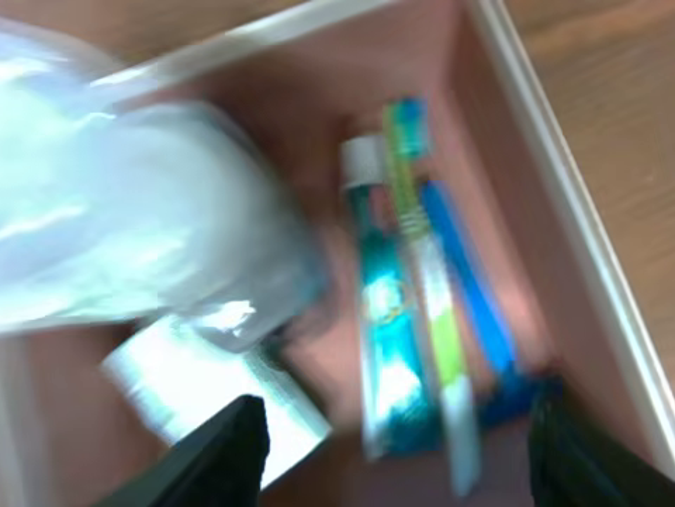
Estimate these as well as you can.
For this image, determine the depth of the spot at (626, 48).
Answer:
Approximately 217 millimetres.
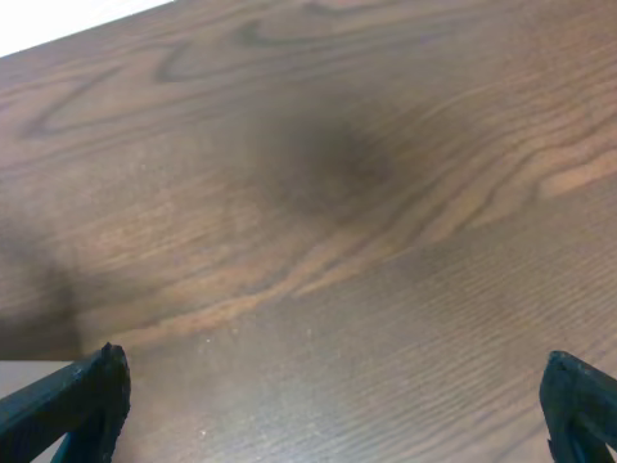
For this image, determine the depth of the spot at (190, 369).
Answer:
Approximately 331 millimetres.
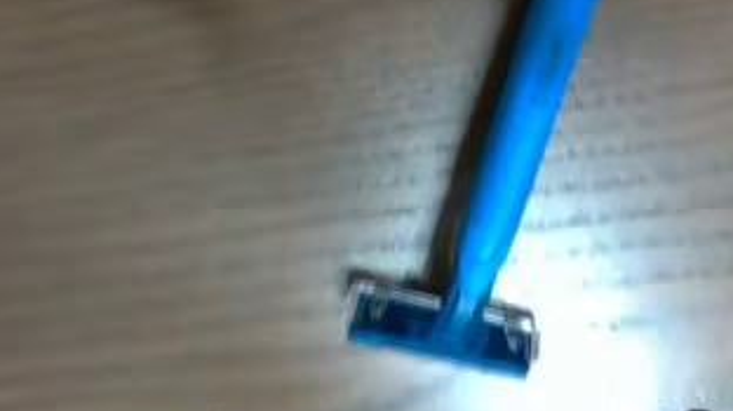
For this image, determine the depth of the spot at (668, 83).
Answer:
Approximately 145 millimetres.
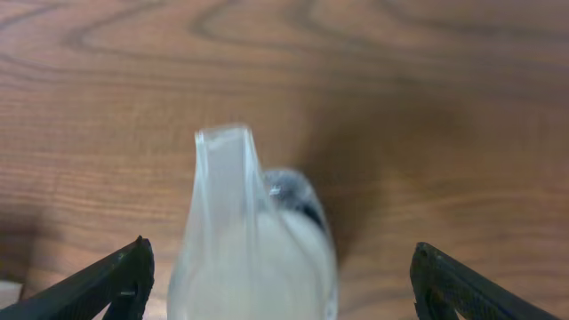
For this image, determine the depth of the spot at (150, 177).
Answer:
Approximately 249 millimetres.
